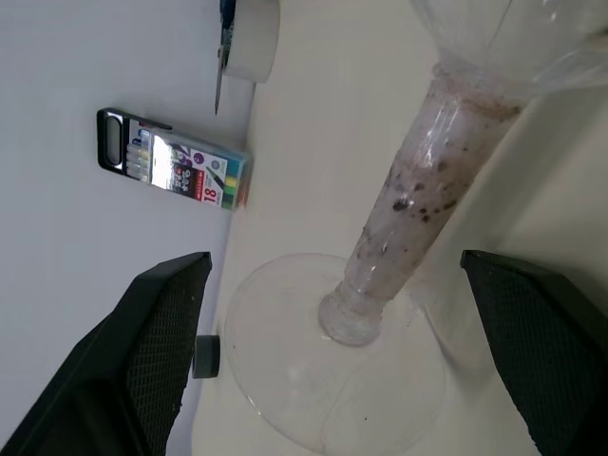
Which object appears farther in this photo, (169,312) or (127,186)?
(127,186)

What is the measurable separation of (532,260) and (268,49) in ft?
1.137

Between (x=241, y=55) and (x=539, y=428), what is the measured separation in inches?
14.92

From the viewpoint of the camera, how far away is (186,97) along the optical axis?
18.02 inches

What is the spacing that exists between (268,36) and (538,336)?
1.206 ft

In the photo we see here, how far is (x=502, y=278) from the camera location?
81 mm

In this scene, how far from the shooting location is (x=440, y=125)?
0.262 ft

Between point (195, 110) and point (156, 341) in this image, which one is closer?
point (156, 341)

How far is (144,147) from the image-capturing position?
44.2cm

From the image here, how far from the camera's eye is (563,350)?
6.5cm

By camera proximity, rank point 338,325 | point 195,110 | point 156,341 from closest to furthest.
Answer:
point 156,341 < point 338,325 < point 195,110

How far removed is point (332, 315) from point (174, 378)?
0.061 meters

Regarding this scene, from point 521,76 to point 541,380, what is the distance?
0.056 meters

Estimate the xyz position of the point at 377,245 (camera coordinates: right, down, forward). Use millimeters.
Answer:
(21, 5, 102)

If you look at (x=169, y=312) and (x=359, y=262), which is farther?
(x=359, y=262)

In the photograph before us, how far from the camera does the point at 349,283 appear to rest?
10.9 cm

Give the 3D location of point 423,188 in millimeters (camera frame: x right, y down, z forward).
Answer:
(29, -10, 89)

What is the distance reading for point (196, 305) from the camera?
0.090 meters

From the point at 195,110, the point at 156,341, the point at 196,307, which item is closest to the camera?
the point at 156,341

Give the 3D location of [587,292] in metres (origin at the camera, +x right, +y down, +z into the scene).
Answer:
(0.062, 0.014, 0.080)

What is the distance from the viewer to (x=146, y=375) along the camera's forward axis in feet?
0.206

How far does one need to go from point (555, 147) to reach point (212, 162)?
1.247 feet

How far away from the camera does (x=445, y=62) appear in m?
0.074
